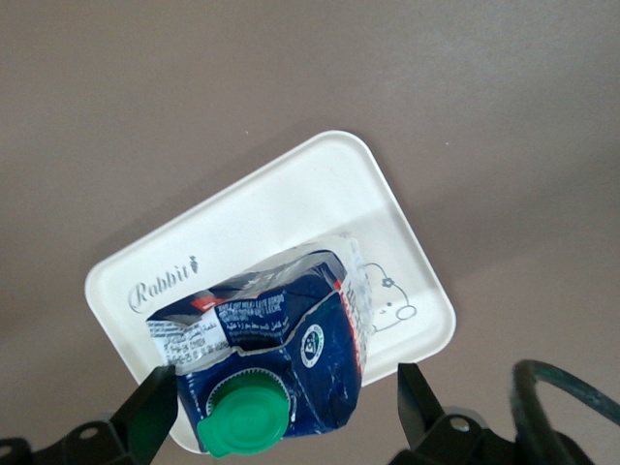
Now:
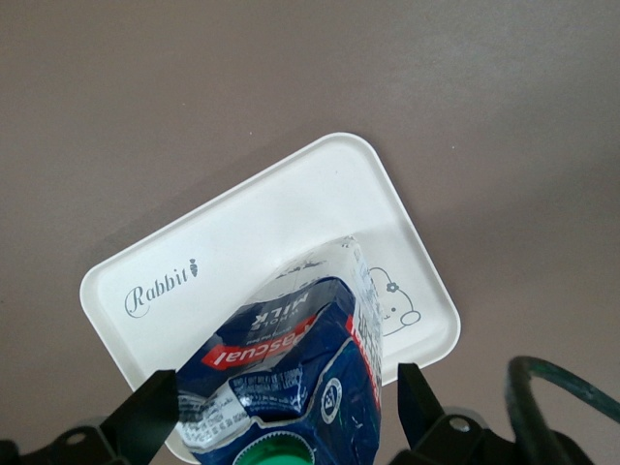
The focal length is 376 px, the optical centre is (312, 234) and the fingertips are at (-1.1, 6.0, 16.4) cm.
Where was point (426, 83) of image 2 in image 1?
[420, 80]
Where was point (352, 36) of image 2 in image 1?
[345, 34]
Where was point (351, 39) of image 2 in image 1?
[344, 37]
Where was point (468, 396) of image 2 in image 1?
[464, 391]
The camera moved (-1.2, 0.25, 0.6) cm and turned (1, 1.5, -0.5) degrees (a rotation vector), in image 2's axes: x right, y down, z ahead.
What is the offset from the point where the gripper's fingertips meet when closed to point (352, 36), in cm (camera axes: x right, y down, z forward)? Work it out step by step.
Same point in image 1: (345, 34)
Lens distortion: small
With the camera's turn undone = (345, 34) rotated by (-1, -1.5, 0.5) degrees = (337, 43)
Parallax in x = 337 − 352 = -15 px
Pixels from centre = 337 − 312 = 25 px
Depth = (focal length × move right − pixels from centre × move ahead) / parallax = (376 × (-1.2) − 25 × 0.6) / (-15) = (-451.2 − 15) / (-15) = -466.2 / (-15) = 31.1 cm
Right of the camera = (x − centre x) × depth / focal length = (352 − 312) × 31.1 / 376 = 3.3 cm
Down from the camera = (y − centre y) × depth / focal length = (36 − 234) × 31.1 / 376 = -16.4 cm
Offset = (right, down, depth) − fingertips = (3.3, -16.4, 31.1) − (-1.1, 6.0, 16.4) = (4.4, -22.4, 14.7) cm
Would the fingertips close on that exact spot? no
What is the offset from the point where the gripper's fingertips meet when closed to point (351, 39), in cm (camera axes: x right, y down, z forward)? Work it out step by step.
Same point in image 1: (344, 37)
Lens distortion: small
With the camera's turn undone = (344, 37) rotated by (-1, -1.5, 0.5) degrees = (336, 46)
Parallax in x = 336 − 351 = -15 px
Pixels from centre = 336 − 312 = 24 px
Depth = (focal length × move right − pixels from centre × move ahead) / parallax = (376 × (-1.2) − 24 × 0.6) / (-15) = (-451.2 − 14.4) / (-15) = -465.6 / (-15) = 31.0 cm
Right of the camera = (x − centre x) × depth / focal length = (351 − 312) × 31.0 / 376 = 3.2 cm
Down from the camera = (y − centre y) × depth / focal length = (39 − 234) × 31.0 / 376 = -16.1 cm
Offset = (right, down, depth) − fingertips = (3.2, -16.1, 31.0) − (-1.1, 6.0, 16.4) = (4.3, -22.1, 14.6) cm
Would the fingertips close on that exact spot? no
